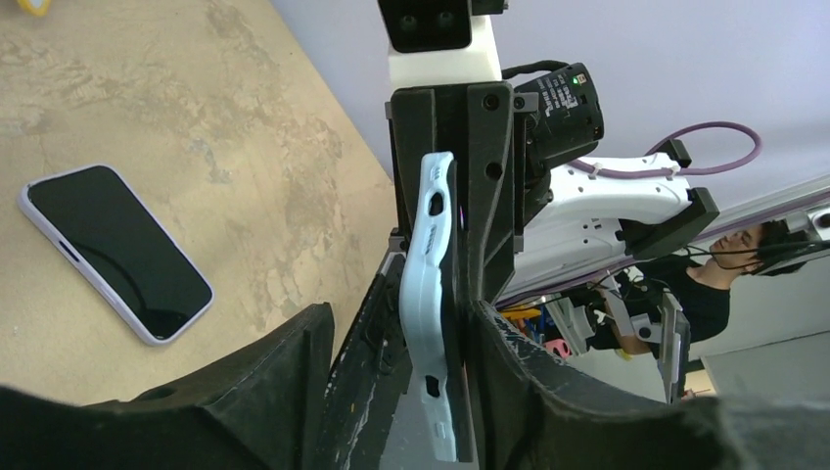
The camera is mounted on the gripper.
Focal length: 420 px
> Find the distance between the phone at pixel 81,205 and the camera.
32.2 centimetres
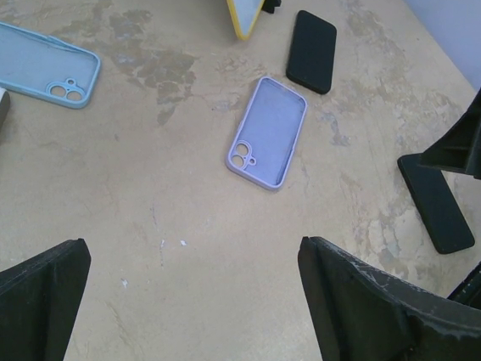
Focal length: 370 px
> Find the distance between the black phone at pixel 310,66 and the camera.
52.8 centimetres
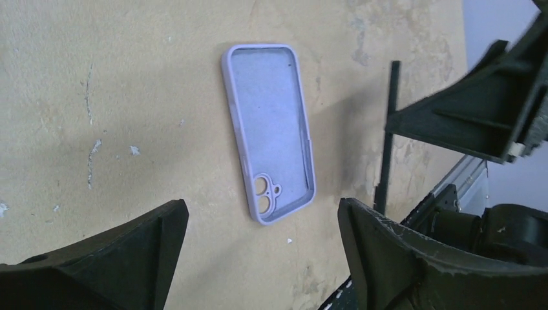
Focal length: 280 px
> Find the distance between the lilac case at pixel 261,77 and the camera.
24.0 centimetres
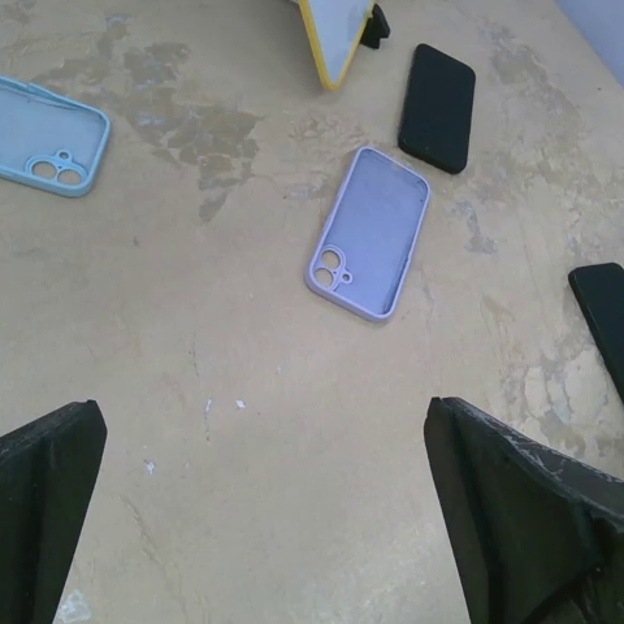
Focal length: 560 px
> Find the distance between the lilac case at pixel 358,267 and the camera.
44.7 centimetres
